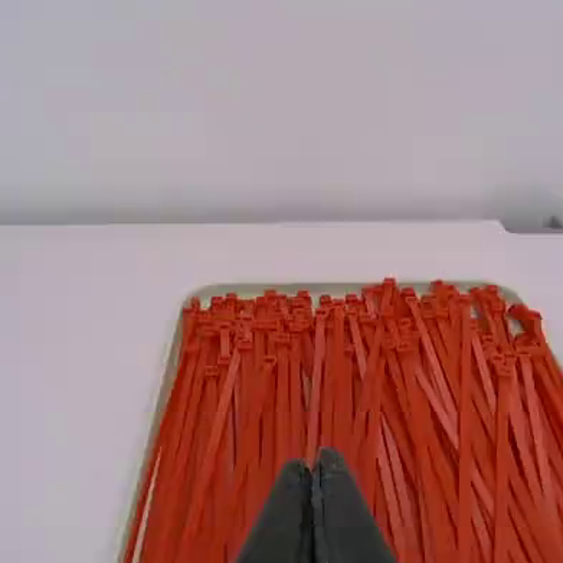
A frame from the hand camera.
Depth-wise, along the approach, the tray located at <180, 344> lies in front of the fingers by 264 mm.
From the hand's current position, the tray located at <180, 344> is to the left.
